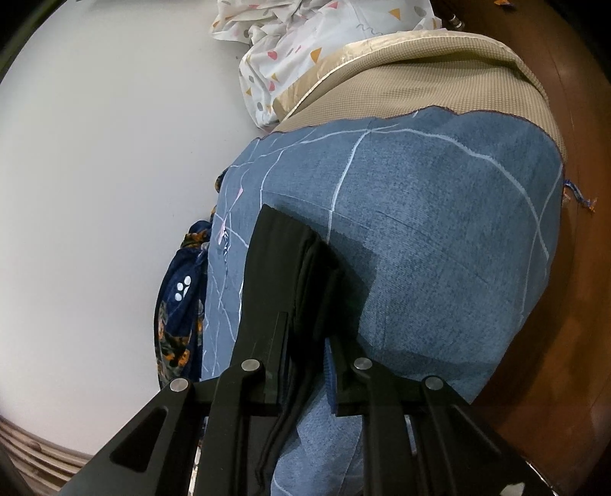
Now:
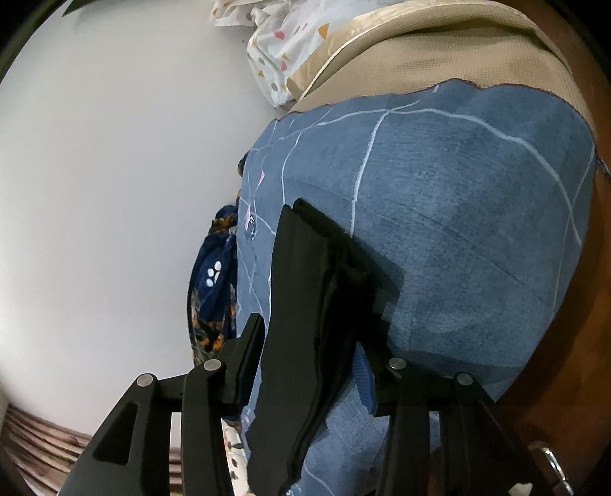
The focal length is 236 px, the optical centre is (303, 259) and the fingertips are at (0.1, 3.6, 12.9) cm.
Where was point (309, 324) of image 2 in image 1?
[283, 326]
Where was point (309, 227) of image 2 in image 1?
[286, 226]
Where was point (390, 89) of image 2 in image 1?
[373, 114]
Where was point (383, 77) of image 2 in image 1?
[367, 102]
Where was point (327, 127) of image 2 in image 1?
[309, 145]
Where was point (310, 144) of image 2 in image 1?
[292, 159]
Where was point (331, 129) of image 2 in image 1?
[313, 146]
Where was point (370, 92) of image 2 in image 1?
[353, 116]
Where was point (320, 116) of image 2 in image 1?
[303, 136]
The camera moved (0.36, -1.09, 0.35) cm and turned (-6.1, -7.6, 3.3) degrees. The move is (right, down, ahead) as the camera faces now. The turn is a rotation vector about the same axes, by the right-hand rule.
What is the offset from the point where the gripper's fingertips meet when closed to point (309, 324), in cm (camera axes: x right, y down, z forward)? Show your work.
In image 1: (283, 326)
Lens distortion: small
With the camera's turn undone = (283, 326) rotated by (6.1, 7.6, -3.3) degrees = (318, 300)
Disparity in y = 300 − 324 = -24 px
Pixels from centre = 300 − 259 = 41 px
Depth = (focal length × move down − pixels from centre × move ahead) / disparity = (236 × (-1.09) − 41 × 0.35) / (-24) = (-257.24 − 14.35) / (-24) = -271.59 / (-24) = 11.3 cm
Right of the camera = (x − centre x) × depth / focal length = (309 − 303) × 11.3 / 236 = 0.3 cm
Down from the camera = (y − centre y) × depth / focal length = (324 − 259) × 11.3 / 236 = 3.1 cm
From the fingertips = (right, down, depth) − fingertips = (0.3, 3.1, 11.3) − (0.1, 3.6, 12.9) = (0.2, -0.5, -1.6) cm
Between the fingers? yes
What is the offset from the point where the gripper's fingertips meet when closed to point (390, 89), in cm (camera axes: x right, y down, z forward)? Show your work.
In image 1: (373, 114)
Lens distortion: too large to triangulate
Depth ≈ 17.7 cm
Right of the camera ≈ 8.6 cm
Down from the camera ≈ -16.9 cm
From the fingertips = (right, down, depth) − fingertips = (8.6, -16.9, 17.7) − (0.1, 3.6, 12.9) = (8.5, -20.5, 4.8) cm
Between the fingers? no
